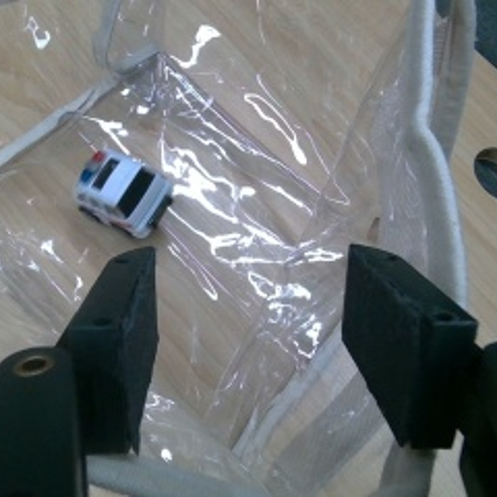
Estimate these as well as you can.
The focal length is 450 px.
left or right: which way does the bag located at [280, 102] go to reach the small toy car?
a. left
b. right
a.

Does the small toy car have a width smaller than 12cm?
a. Yes
b. No
a.

Regarding the picture, is the bag located at [280, 102] down or up from the small toy car?
a. down
b. up
b.

